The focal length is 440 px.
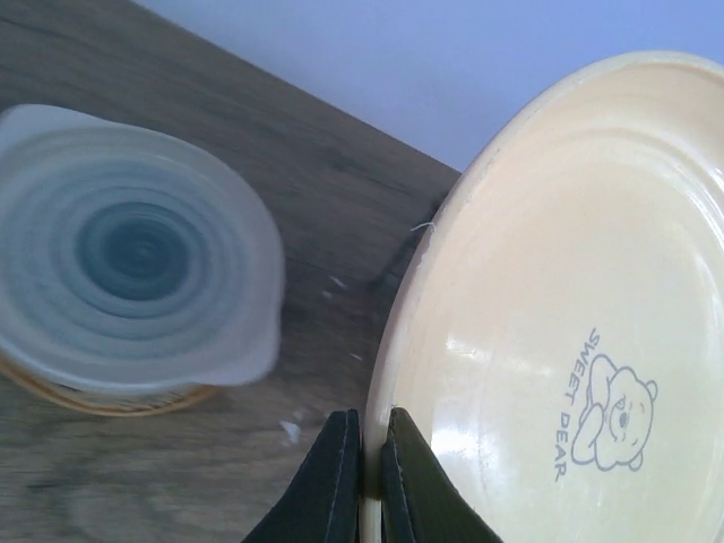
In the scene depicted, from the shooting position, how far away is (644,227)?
13.9cm

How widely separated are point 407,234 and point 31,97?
350 millimetres

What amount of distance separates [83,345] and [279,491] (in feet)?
0.51

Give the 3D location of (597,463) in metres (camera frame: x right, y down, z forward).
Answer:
(0.074, 0.060, 0.140)

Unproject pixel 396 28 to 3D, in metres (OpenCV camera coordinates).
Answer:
(0.030, -0.249, 0.445)

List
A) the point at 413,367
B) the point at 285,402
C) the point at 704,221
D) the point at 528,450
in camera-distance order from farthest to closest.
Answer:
the point at 285,402, the point at 704,221, the point at 528,450, the point at 413,367

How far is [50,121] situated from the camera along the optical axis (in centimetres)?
28.0

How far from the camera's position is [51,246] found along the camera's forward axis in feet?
0.86

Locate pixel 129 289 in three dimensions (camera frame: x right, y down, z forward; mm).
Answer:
(-149, 9, 276)

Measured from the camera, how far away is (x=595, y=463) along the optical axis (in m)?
0.14

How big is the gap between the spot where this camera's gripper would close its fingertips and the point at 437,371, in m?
0.03

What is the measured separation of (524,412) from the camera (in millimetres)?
125

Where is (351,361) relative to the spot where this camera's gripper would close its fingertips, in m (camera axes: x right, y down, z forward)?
(-0.014, 0.038, 0.282)

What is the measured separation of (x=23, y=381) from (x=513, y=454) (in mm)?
257

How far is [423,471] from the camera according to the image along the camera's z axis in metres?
0.07

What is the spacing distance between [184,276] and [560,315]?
0.814ft

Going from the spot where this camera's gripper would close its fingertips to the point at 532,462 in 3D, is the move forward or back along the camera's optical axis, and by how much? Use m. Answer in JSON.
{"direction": "forward", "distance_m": 0.032}

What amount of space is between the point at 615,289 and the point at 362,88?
0.44 m

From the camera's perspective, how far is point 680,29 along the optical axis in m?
0.44

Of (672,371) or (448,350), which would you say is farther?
(672,371)

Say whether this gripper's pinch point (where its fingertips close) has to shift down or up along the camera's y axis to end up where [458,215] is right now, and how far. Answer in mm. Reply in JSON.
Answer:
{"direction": "up", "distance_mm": 46}

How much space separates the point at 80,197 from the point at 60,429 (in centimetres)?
14.3

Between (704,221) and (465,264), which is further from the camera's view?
(704,221)

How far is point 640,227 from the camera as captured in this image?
13.8cm

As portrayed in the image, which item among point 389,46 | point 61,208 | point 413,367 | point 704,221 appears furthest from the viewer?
point 389,46

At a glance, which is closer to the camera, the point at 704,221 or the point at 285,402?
the point at 704,221

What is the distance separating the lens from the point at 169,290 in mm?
290
